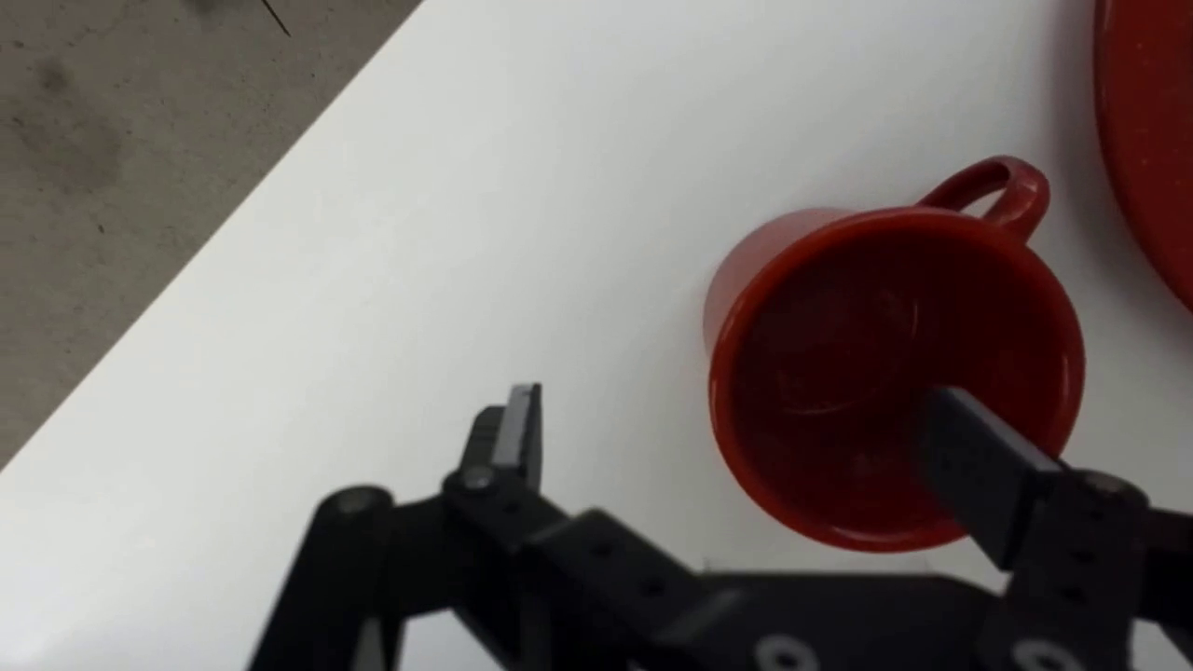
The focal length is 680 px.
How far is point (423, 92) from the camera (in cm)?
23.8
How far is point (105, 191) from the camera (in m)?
1.157
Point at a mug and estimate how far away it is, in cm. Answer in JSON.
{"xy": [871, 306], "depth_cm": 24.3}
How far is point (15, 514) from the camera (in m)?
0.293
